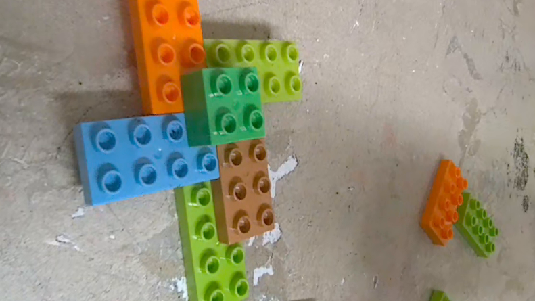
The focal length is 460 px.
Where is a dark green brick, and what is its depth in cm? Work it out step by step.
Pixel: (224, 105)
Edge pixels: (185, 109), (261, 102)
Apparent size = sqrt((261 - 185)^2 + (109 - 102)^2) = 76 px
Actual size: about 3.6 cm
Depth = focal length * actual size / apparent size = 460 * 3.6 / 76 = 21.8 cm
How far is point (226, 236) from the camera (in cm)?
22.8
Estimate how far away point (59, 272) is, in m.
0.192
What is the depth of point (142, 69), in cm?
20.3
